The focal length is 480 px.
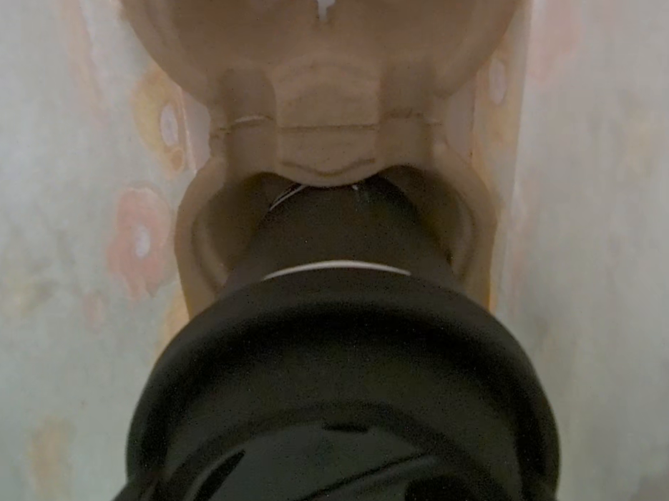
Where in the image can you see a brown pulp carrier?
(316,14)

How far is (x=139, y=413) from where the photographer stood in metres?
0.084

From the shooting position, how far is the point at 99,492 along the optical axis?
0.225 metres

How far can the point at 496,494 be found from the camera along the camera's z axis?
3.05 inches

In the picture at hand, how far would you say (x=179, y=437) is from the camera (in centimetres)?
8.0

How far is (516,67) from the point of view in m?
0.158

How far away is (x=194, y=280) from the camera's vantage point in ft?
0.484

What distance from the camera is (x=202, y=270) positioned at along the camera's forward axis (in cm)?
14.6

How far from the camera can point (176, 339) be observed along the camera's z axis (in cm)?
8.4

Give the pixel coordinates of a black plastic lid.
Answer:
(338,236)
